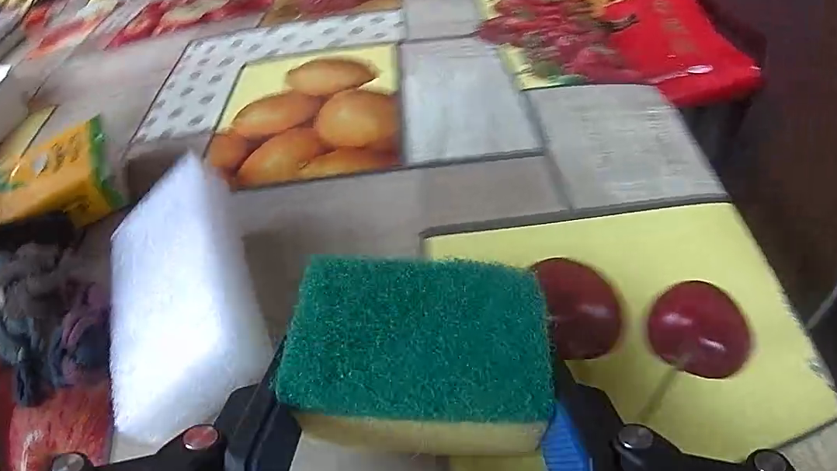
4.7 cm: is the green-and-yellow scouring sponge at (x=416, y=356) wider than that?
Yes.
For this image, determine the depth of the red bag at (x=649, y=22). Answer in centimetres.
50.0
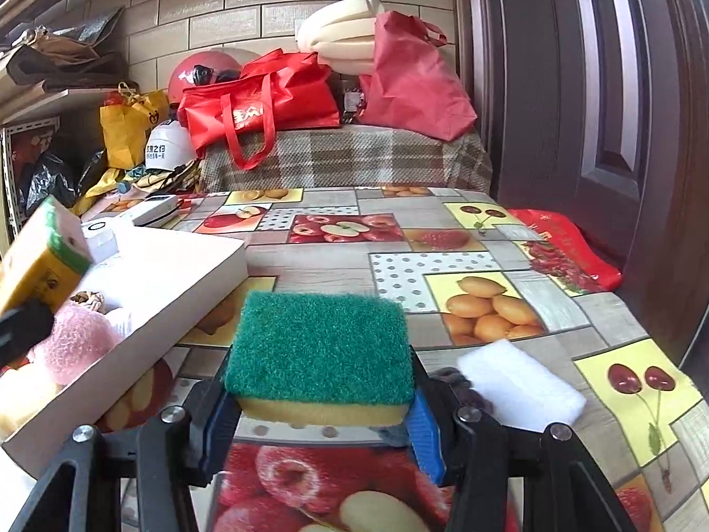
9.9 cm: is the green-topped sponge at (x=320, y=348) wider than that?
No.
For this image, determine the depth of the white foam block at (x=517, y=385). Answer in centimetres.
16.6
